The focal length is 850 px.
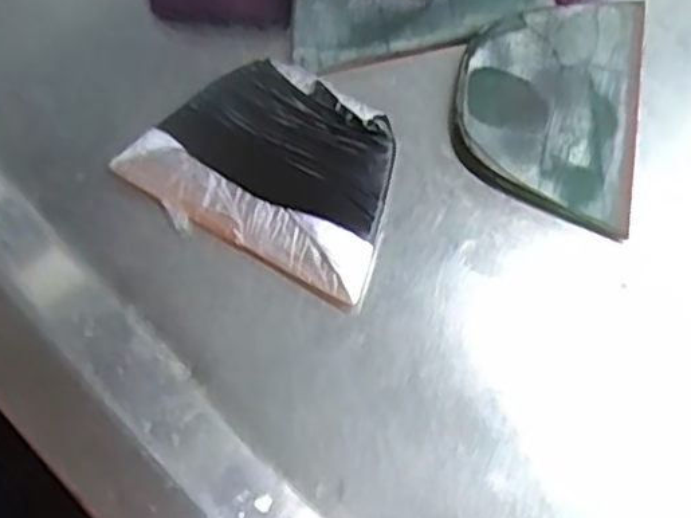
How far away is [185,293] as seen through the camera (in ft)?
0.867

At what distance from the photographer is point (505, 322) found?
10.10 inches

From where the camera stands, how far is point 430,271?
26.3 centimetres

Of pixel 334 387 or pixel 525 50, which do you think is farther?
pixel 525 50

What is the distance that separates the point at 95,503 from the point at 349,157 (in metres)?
0.126

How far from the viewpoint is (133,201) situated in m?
0.276

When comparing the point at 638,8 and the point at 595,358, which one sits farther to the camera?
the point at 638,8

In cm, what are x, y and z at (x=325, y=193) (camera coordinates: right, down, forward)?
(-0.6, -2.0, 26.8)

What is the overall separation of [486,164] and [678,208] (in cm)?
6.4

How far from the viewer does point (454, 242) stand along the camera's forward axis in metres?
0.265

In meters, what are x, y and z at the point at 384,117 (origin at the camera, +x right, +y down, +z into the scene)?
(0.013, -0.046, 0.277)

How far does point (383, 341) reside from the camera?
25.6cm

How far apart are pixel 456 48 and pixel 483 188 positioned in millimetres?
53

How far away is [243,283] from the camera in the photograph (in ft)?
0.869

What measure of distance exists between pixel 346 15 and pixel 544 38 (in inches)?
2.58

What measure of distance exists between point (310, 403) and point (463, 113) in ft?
0.338

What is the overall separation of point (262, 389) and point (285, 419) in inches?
0.45

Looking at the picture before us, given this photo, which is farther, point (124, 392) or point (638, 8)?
point (638, 8)

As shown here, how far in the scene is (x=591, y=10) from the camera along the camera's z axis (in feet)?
0.931

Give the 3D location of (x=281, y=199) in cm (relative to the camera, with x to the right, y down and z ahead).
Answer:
(-2.0, -1.8, 26.6)

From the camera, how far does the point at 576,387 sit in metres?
0.252
